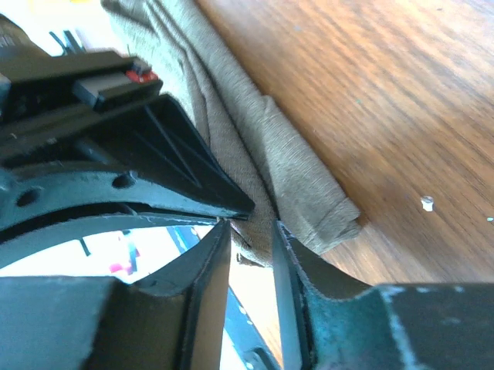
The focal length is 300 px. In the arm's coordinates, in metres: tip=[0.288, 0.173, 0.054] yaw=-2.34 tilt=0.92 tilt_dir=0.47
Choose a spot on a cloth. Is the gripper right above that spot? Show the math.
Cloth: pixel (256, 146)
Spot straight below the gripper: (284, 207)
Gap right in the picture ≈ -0.031 m
Gap up in the picture ≈ 0.022 m
Picture right, in the arm's axes = (cos(yaw), sin(yaw)) = (cos(-2.34), sin(-2.34)) = (-0.696, -0.718)
Picture up, in the arm's axes = (-sin(yaw), cos(yaw)) = (0.718, -0.696)
Move = gap right × picture right + gap up × picture up = -0.031 × (-0.696, -0.718) + 0.022 × (0.718, -0.696) = (0.037, 0.007) m
Goal = tip + move = (0.288, 0.173) + (0.037, 0.007) = (0.325, 0.180) m
Distance to move = √(0.037² + 0.007²) = 0.038 m
Lined up (within 0.02 m)? 0.038 ≥ 0.02, so no
